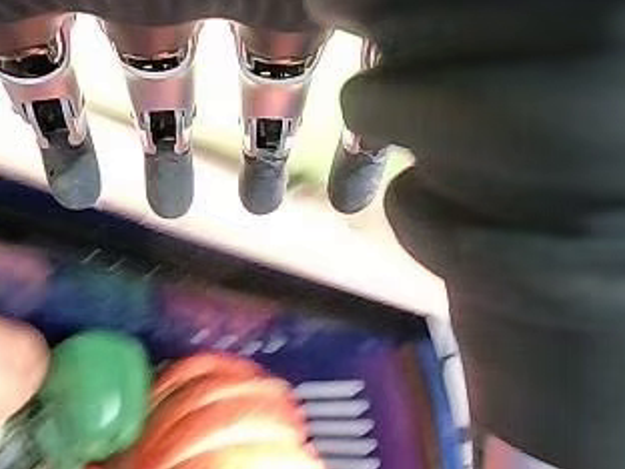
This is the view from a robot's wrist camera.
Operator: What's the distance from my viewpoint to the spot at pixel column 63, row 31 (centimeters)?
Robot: approximately 11.7 centimeters
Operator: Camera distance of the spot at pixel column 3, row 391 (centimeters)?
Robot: approximately 34.3 centimeters
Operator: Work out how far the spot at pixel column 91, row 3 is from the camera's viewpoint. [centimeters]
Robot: approximately 8.8 centimeters
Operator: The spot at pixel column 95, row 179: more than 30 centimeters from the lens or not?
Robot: no
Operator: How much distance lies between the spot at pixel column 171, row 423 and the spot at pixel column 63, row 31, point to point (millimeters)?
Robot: approximately 327 millimeters
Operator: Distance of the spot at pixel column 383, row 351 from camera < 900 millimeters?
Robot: yes
